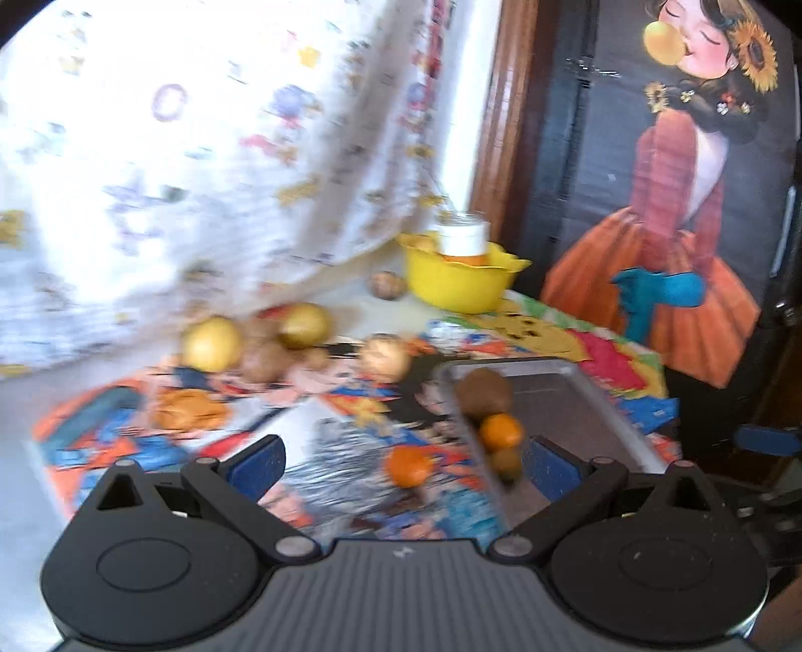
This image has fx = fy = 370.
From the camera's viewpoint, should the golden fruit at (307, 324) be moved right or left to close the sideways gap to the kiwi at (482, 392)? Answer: right
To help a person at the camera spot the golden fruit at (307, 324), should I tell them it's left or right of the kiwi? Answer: left
